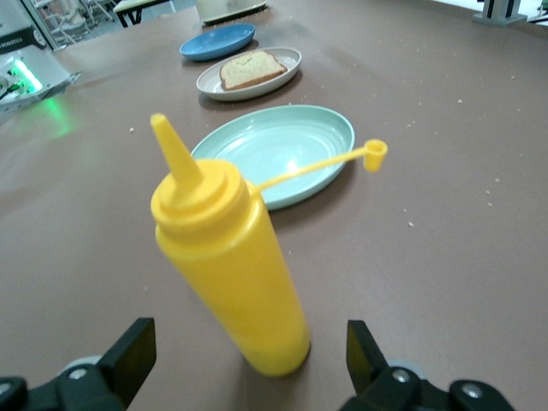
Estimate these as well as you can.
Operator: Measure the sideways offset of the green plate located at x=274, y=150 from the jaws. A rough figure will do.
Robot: 1cm to the right.
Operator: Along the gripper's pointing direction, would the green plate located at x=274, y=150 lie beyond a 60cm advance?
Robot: No.
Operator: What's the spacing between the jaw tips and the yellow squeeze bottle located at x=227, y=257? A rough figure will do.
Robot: 5cm.
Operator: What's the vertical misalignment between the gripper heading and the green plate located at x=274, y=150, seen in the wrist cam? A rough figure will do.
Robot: 10cm up.
